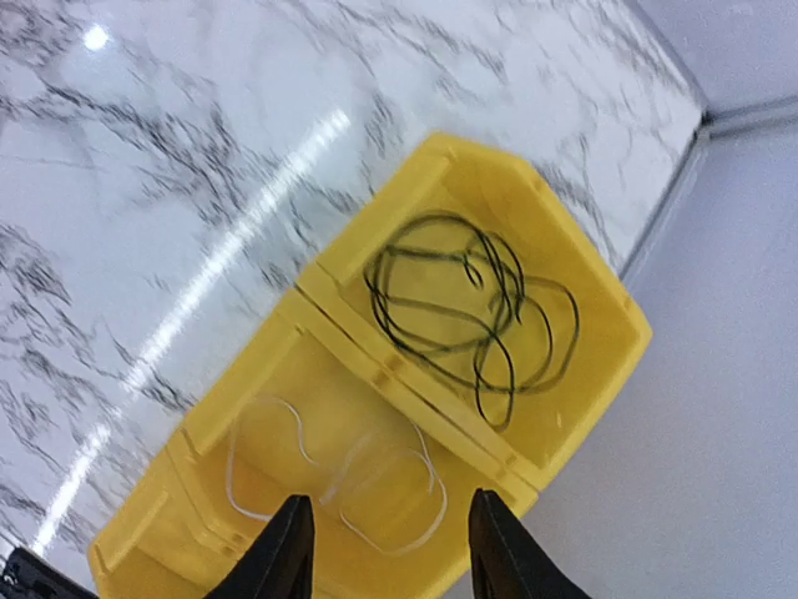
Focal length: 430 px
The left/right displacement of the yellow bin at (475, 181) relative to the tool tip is 5 cm right.
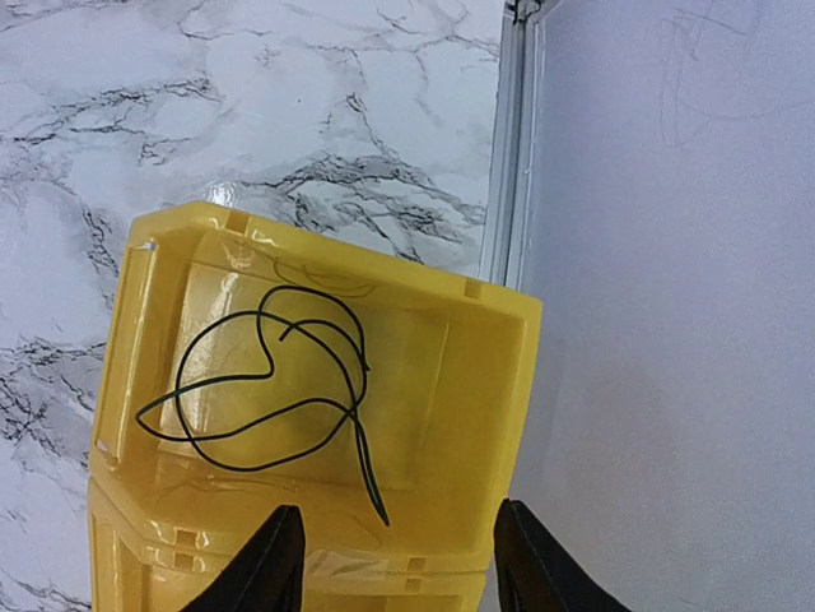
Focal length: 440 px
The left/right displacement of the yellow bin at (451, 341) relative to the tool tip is 3 cm right.
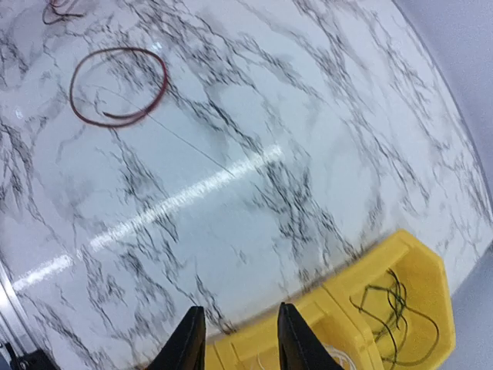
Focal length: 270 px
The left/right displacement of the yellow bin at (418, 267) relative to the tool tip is 20 cm right.
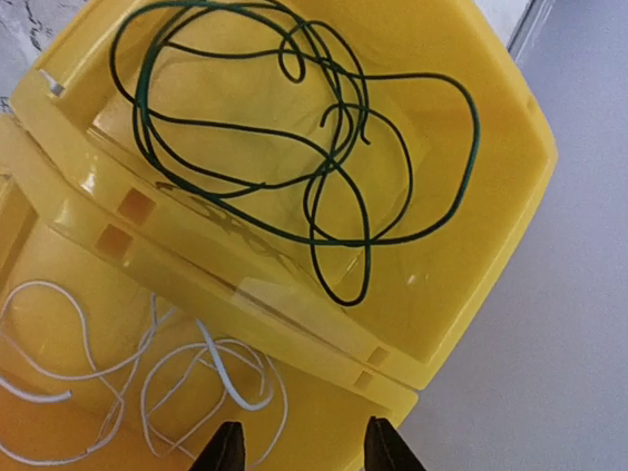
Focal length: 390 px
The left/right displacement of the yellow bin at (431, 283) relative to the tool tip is 5 cm right.
